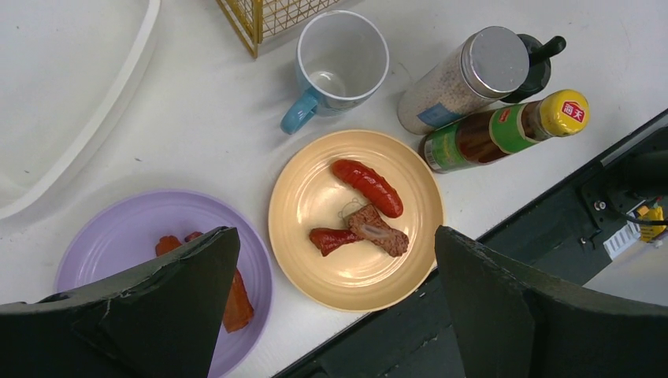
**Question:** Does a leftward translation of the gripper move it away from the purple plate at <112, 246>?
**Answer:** No.

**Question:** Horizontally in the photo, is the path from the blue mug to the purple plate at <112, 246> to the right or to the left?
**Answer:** Left.

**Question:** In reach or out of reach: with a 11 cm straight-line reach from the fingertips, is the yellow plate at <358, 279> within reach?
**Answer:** No.

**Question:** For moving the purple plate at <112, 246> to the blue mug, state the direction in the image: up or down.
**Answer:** Up.

